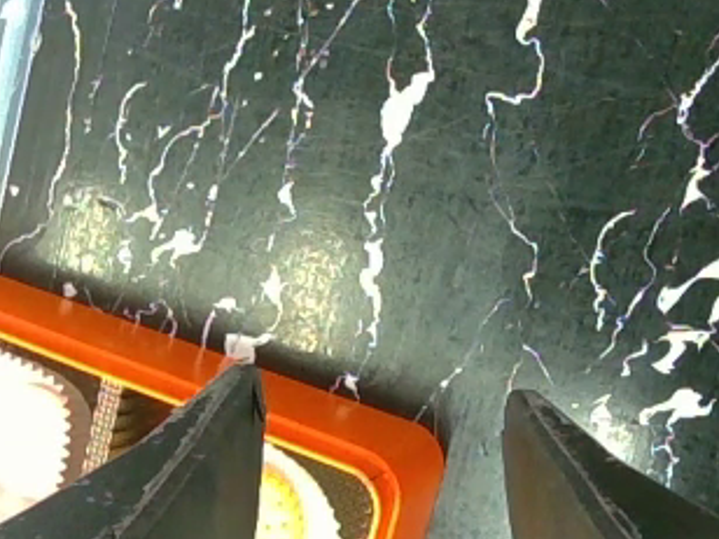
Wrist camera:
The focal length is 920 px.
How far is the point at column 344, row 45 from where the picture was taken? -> 32.7 centimetres or so.
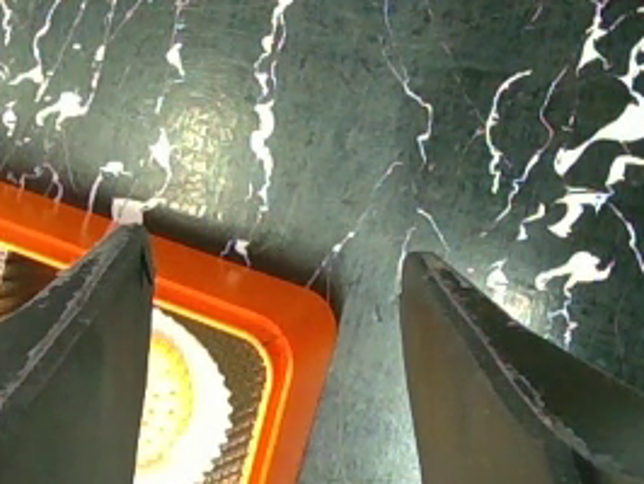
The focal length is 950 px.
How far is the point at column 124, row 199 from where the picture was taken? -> 34.5 centimetres or so.
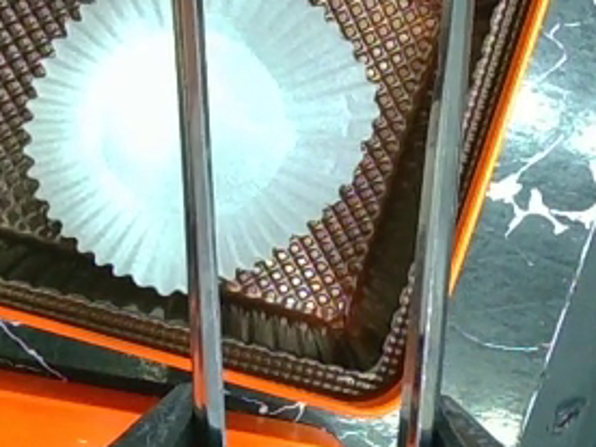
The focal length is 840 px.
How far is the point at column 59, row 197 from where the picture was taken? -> 19.5 centimetres or so.
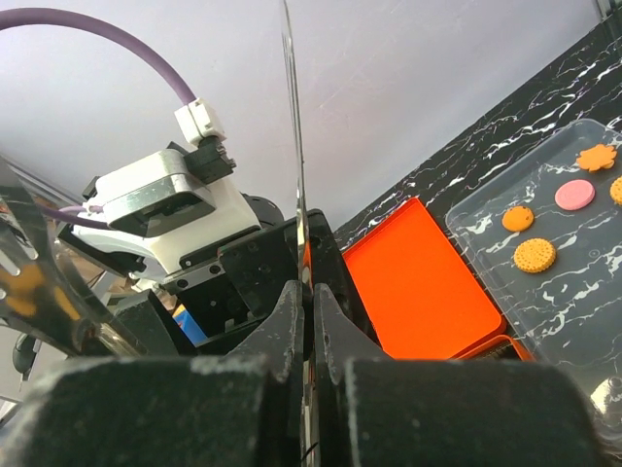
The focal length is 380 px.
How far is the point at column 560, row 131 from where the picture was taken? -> 55.2 centimetres or so.
